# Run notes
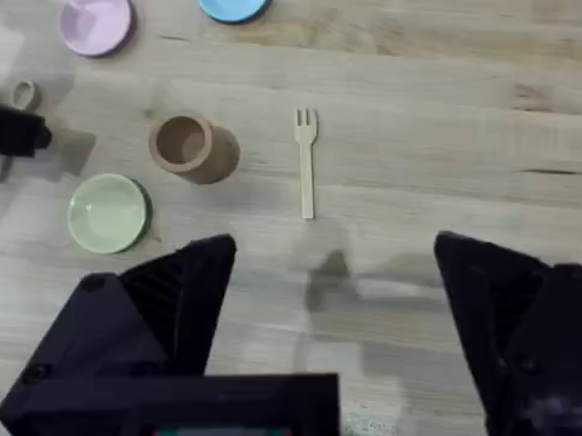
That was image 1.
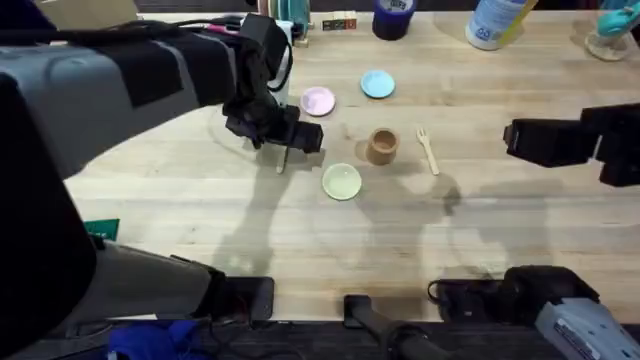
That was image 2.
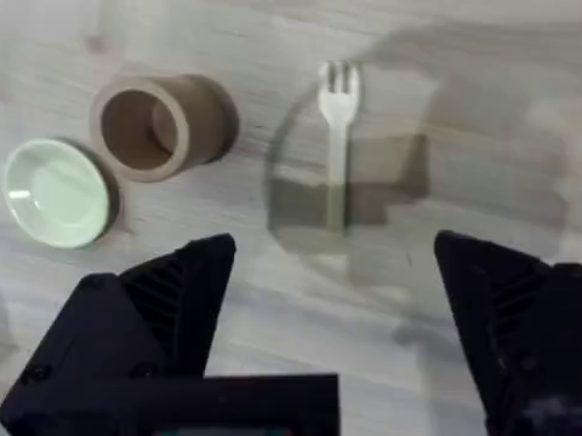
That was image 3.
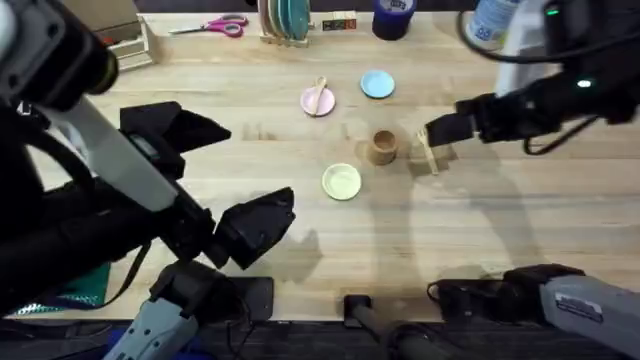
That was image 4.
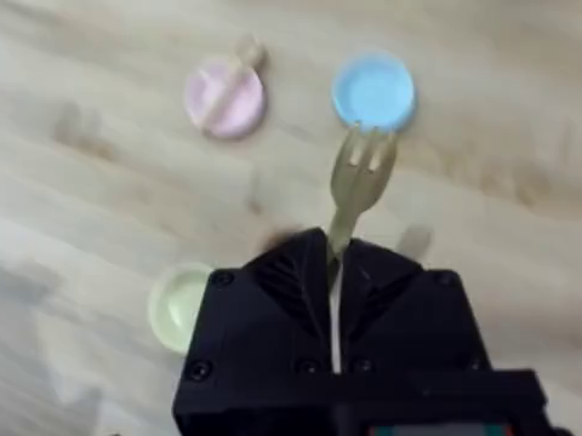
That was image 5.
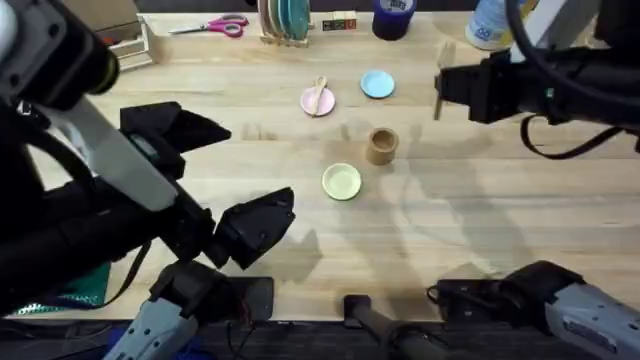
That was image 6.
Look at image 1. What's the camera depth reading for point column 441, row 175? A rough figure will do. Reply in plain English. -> Judging by eye, point column 441, row 175 is 0.42 meters from the camera.
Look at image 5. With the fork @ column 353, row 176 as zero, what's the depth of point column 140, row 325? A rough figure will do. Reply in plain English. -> The difference in camera distance, point column 140, row 325 minus the fork @ column 353, row 176, is 0.24 meters.
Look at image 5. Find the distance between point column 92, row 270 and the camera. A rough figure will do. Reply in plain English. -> Looking through the camera, point column 92, row 270 is about 0.45 meters away.
